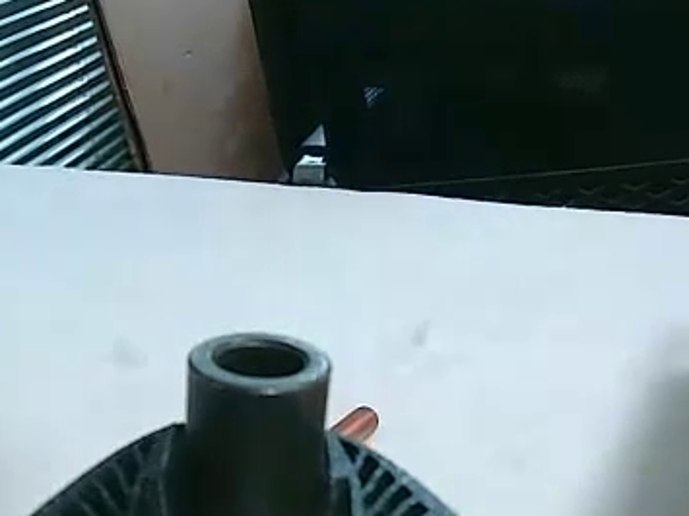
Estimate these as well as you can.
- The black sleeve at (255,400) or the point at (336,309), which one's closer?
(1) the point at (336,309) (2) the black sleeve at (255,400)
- 2
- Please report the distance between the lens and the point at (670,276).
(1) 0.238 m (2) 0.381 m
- 2
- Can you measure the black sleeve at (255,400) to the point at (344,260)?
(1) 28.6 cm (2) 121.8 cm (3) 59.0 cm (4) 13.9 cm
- 1
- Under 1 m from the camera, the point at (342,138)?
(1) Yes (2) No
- 1
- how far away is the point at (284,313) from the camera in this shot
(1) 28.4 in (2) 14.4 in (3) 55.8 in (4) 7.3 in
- 2
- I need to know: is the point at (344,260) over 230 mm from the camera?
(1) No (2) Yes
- 2
